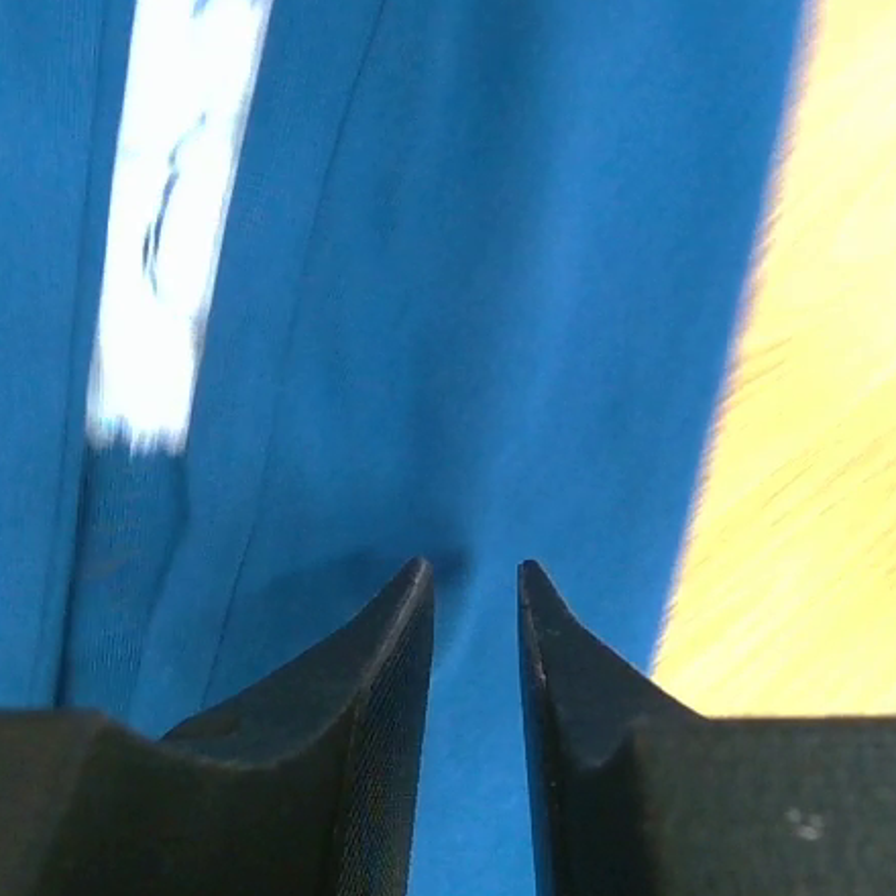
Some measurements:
If the robot picked up the white print strip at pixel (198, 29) and carried it over to the blue cloth at pixel (487, 243), would it move up or down in the image? down
Is the gripper located left or right of the white print strip in the camera view? right
In the picture, is the blue cloth at pixel (487, 243) further left or further right than the white print strip? right
With a forward move of 3 centimetres, do the fingertips end up beyond where they'd be level with the blue cloth at pixel (487, 243)? Write 1 for yes and 0 for no. 0
